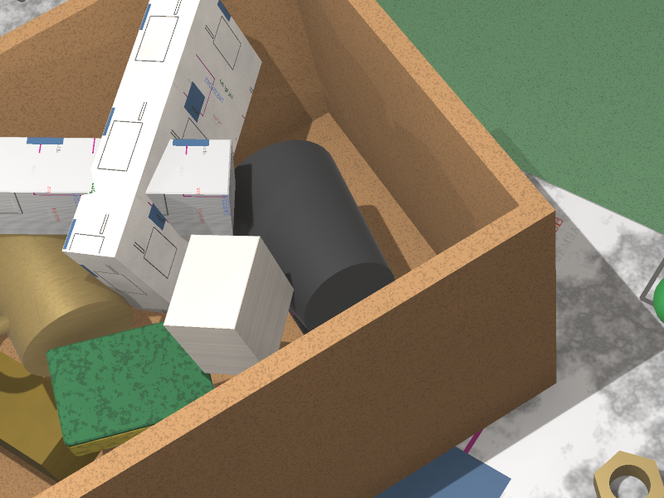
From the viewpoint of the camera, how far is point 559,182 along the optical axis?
194.1cm

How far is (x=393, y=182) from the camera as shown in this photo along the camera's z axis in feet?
2.753

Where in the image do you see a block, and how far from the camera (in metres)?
(228, 303), 0.613 metres

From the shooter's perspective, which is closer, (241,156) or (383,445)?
(383,445)

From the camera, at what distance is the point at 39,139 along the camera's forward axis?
67.4cm

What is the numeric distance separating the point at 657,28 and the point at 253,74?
57.92 inches

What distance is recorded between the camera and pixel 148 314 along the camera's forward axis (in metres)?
0.852

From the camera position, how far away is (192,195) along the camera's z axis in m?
0.660

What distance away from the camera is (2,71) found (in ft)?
2.359

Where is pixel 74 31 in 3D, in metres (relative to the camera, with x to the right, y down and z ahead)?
(-0.161, -0.136, 0.725)

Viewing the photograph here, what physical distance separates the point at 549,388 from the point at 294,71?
29.6 centimetres

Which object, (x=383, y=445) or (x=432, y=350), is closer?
(x=432, y=350)

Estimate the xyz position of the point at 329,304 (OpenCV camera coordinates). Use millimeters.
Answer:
(-2, 32, 679)

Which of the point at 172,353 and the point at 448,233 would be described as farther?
the point at 448,233

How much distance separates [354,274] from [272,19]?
0.748 ft

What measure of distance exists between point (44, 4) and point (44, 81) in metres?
0.321

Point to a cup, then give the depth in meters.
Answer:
(309, 228), 0.682 meters

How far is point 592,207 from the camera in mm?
838

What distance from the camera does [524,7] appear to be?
2140 millimetres
